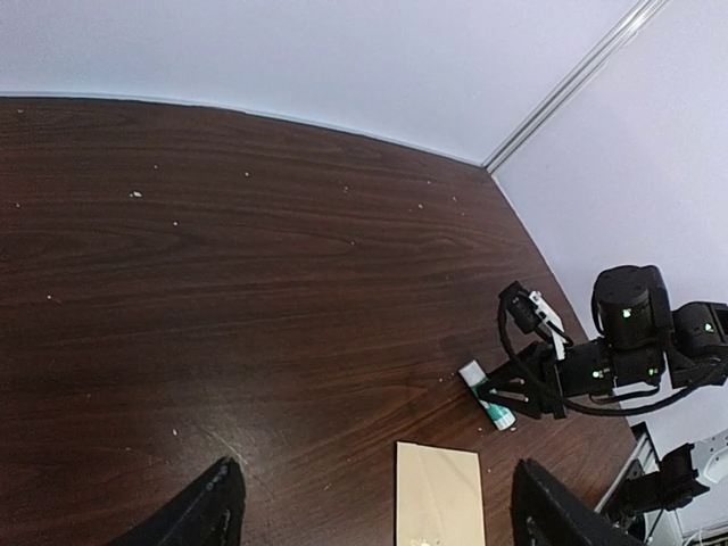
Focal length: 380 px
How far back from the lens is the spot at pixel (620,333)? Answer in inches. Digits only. 11.7
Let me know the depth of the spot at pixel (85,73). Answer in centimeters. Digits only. 34.5
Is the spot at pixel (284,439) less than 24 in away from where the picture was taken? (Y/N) Y
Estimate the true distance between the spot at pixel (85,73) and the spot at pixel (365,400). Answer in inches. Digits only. 20.8
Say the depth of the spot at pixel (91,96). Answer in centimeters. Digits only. 36.8
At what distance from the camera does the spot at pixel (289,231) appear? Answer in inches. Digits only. 16.5
